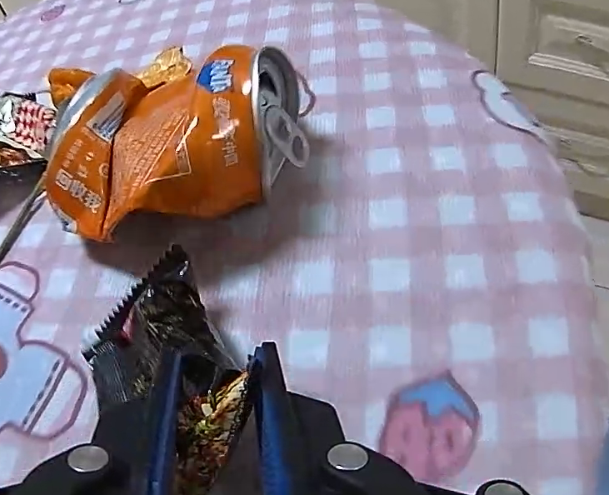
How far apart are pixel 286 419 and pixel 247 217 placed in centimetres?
10.2

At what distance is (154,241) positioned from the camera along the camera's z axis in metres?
0.184

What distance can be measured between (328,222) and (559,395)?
0.309 feet

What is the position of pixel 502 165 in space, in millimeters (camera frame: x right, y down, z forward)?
(73, -29, 178)

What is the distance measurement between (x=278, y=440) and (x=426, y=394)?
62 mm

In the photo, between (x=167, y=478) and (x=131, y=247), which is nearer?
(x=167, y=478)

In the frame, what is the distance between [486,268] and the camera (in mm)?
155

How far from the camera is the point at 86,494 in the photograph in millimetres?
66

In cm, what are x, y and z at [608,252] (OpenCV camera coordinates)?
(62.9, 1.6, 92.3)

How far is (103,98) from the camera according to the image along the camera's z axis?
0.166 m

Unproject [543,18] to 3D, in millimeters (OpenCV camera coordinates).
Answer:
(382, -340, 676)

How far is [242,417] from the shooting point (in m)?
0.113

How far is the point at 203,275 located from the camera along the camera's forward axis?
0.562ft

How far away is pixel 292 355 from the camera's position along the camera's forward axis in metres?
0.149

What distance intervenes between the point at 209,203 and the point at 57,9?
307 millimetres

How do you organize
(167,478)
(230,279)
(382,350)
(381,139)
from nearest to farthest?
(167,478), (382,350), (230,279), (381,139)

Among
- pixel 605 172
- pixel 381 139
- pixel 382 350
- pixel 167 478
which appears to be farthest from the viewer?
pixel 605 172

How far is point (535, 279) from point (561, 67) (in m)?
0.740

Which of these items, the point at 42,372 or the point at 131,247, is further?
the point at 131,247

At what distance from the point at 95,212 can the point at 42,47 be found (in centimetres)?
22.4

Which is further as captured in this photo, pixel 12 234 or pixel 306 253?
pixel 12 234

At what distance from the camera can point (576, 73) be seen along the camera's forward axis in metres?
0.724

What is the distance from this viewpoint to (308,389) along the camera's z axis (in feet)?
0.466
